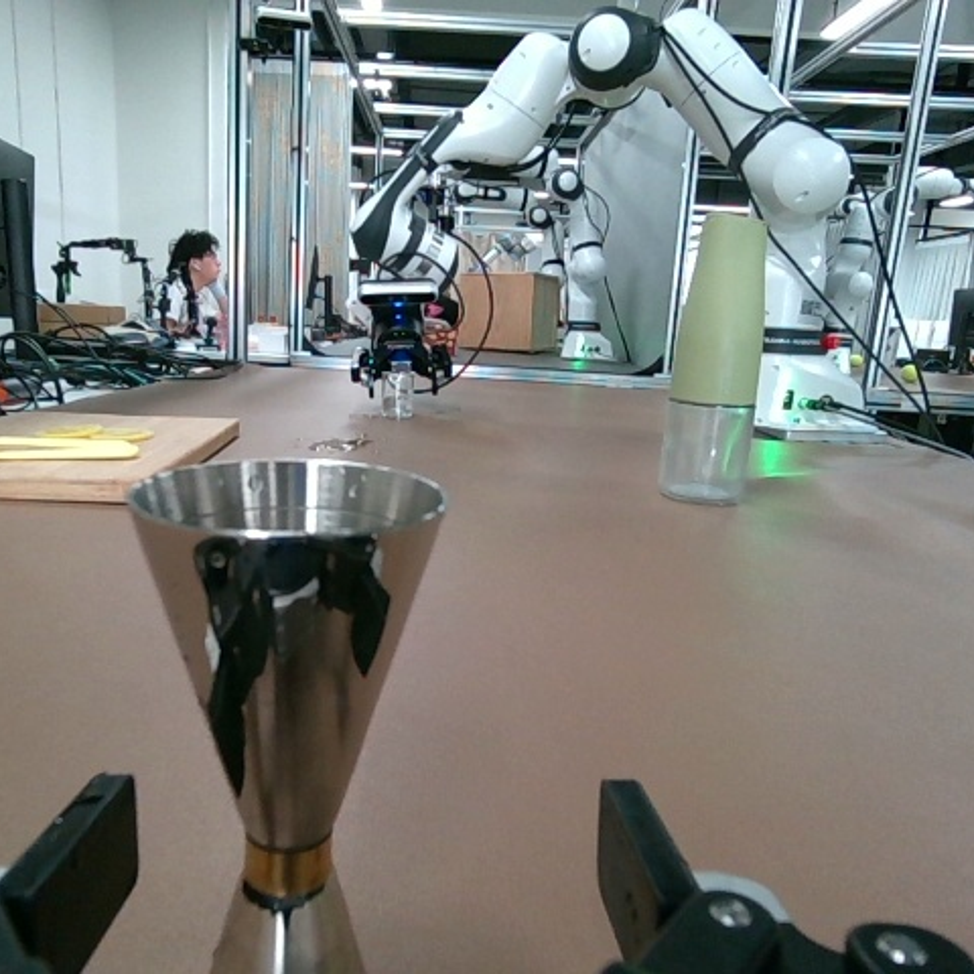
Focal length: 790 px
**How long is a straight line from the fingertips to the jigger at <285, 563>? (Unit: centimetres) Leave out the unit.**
8.5

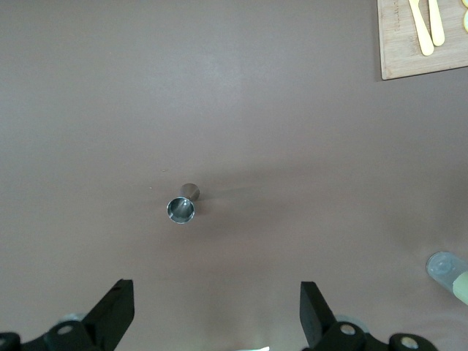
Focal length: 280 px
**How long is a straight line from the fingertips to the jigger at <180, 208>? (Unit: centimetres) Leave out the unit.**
36.6

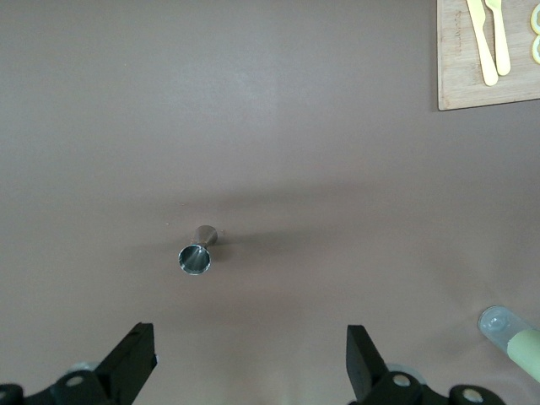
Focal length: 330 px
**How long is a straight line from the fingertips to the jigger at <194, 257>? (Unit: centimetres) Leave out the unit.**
36.0

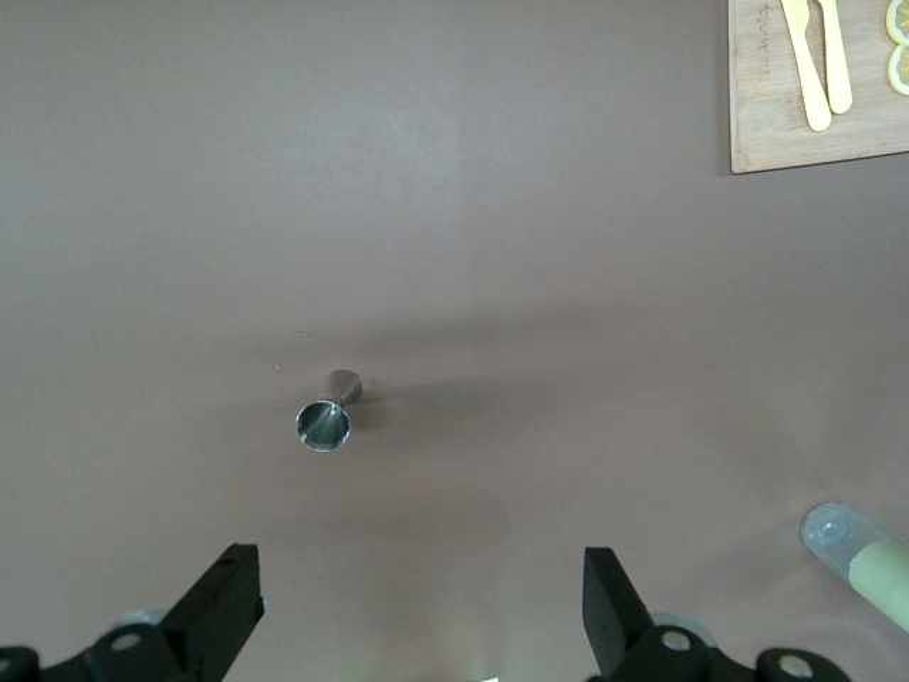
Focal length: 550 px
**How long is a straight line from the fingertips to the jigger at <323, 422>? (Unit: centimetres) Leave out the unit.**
36.3

